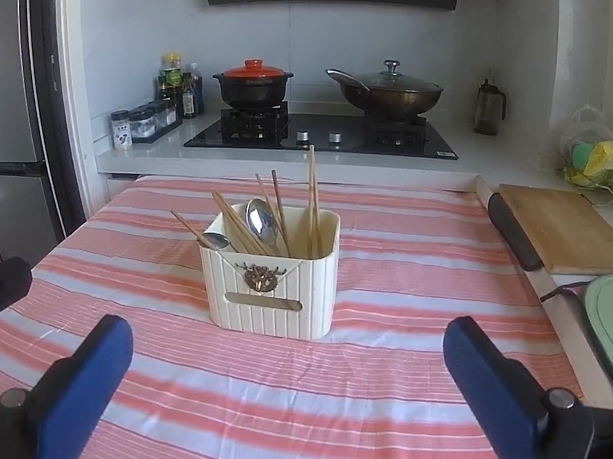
The red-lidded pot has a width of 0.20 m.
From the lens, the cutting board near (571, 239) is about 0.50 m away.
The image puts the spoon near (260, 219) at a depth of 0.52 m.
Relative to the camera, the red-lidded pot sits at a depth of 1.08 m.
The estimated distance from the cutting board near (571, 239) to the spoon near (260, 219) is 0.52 m.
